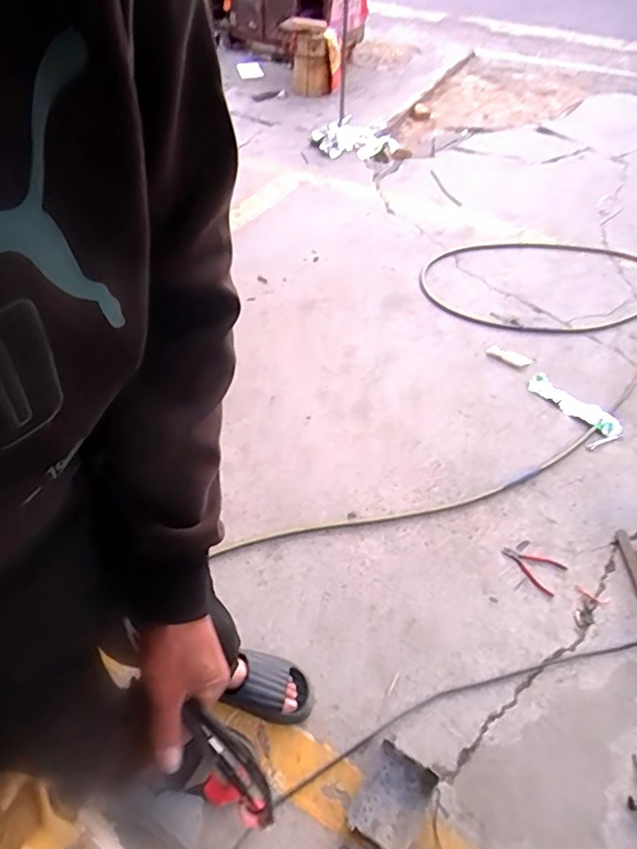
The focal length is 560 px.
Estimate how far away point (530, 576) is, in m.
1.396
